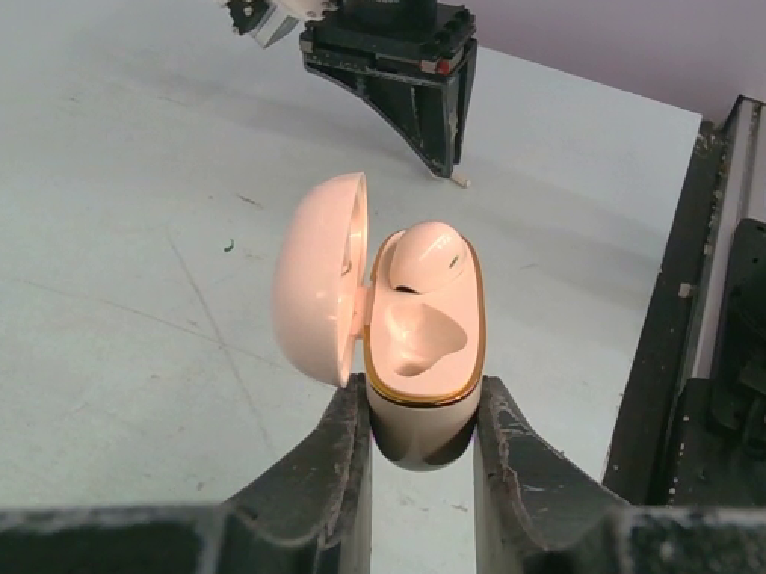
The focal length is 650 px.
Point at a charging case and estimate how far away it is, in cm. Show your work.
Location: (419, 331)
Opposite edges: (294, 217), (478, 398)
Size in the image = √((478 − 294)² + (398 − 217)²) = 258 px
True size ≈ 4.7 cm
Depth = focal length × true size ÷ size in the image = 650 × 4.7 ÷ 258 = 11.8 cm
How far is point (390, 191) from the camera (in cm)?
45.7
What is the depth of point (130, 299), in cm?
36.1
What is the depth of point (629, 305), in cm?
40.9
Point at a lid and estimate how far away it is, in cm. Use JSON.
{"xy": [318, 293], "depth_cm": 11.1}
